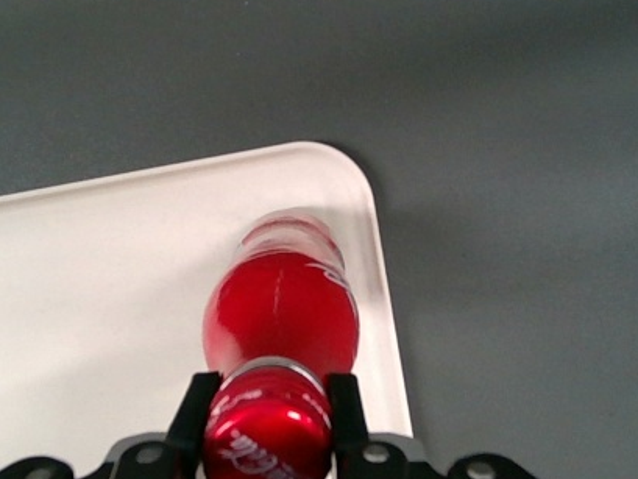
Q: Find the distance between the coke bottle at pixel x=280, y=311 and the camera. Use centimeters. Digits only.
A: 16.5
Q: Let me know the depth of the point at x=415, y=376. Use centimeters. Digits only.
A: 32.0
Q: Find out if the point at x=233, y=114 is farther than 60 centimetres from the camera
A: No
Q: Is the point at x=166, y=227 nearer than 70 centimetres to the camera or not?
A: Yes
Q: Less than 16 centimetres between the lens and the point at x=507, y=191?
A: No
